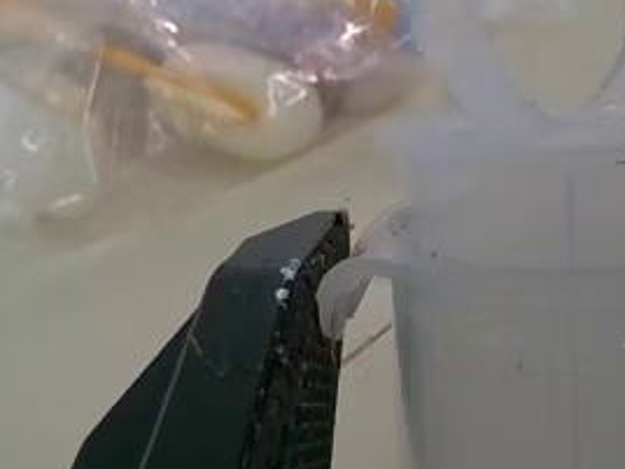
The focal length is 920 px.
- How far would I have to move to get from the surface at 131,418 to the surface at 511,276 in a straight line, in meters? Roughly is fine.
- Just about 0.03 m.
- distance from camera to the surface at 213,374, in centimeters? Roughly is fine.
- I'd say 7 cm.
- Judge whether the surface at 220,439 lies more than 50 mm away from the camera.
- Yes.
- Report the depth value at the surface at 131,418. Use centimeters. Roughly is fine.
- That's 7 cm.
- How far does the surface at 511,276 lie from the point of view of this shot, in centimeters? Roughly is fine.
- Estimated at 8 cm.
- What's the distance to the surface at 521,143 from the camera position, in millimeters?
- 75 mm or so.
